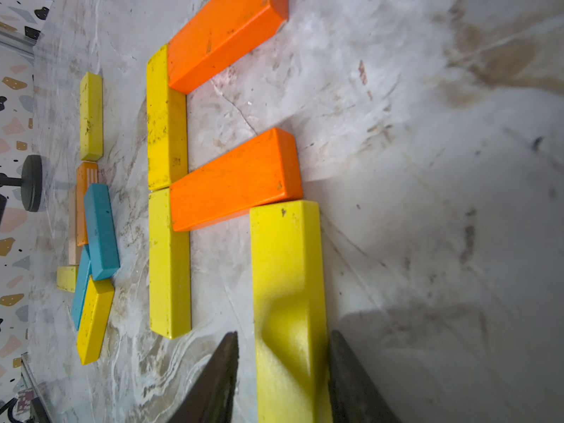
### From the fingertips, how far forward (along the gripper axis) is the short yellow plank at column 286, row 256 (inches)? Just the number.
0.5

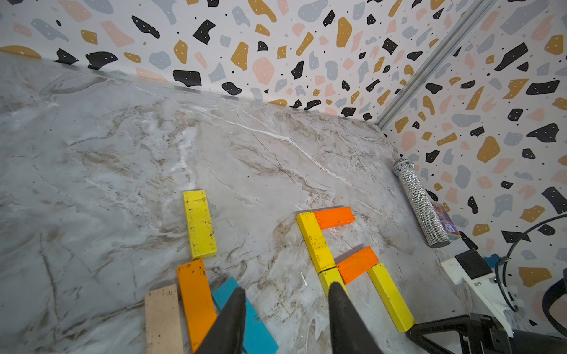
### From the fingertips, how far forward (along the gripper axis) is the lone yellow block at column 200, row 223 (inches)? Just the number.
5.9

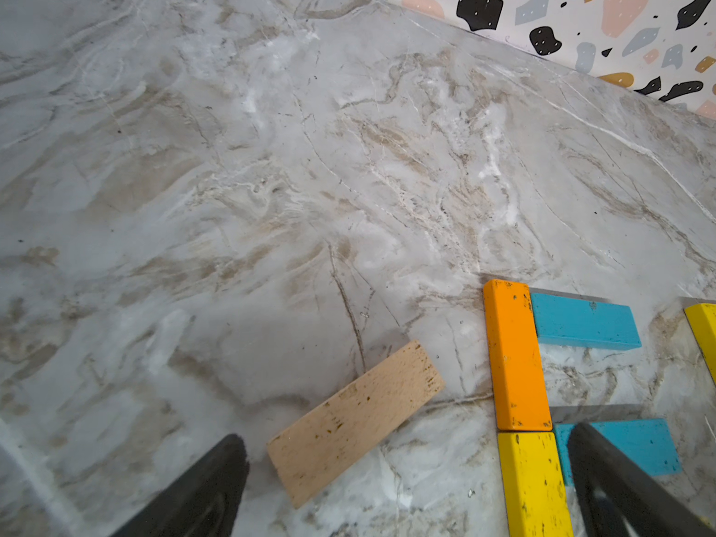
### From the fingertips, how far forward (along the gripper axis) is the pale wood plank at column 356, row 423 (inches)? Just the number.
1.6

